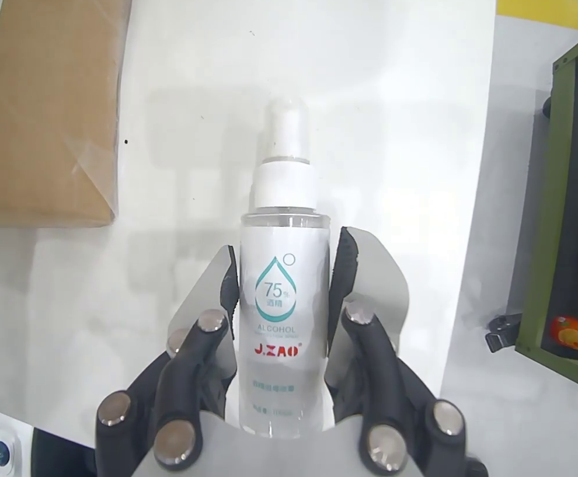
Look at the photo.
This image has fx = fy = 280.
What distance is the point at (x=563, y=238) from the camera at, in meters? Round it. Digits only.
0.58
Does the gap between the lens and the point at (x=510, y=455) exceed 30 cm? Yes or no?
yes
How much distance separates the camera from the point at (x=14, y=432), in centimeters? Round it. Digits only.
47
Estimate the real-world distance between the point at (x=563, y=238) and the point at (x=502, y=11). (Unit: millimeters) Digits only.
646
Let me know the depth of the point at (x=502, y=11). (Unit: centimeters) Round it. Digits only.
73
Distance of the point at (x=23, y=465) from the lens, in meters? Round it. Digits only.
0.46
